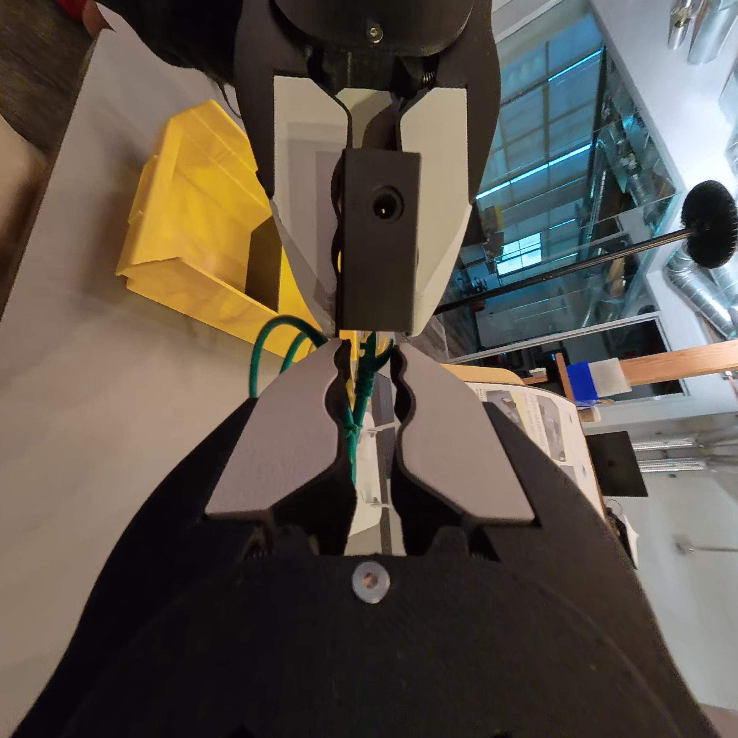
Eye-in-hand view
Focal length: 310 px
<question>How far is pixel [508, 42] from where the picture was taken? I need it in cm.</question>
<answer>Around 384.6 cm.</answer>
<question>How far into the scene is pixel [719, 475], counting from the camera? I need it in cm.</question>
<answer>Around 334.6 cm.</answer>
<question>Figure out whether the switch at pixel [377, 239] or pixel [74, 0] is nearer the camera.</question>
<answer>The switch at pixel [377, 239].</answer>
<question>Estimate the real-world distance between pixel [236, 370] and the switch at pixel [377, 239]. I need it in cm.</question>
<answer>Around 36.4 cm.</answer>
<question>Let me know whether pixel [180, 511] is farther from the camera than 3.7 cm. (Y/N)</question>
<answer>Y.</answer>
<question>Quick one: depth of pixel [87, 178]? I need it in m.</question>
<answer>Around 0.304 m.</answer>
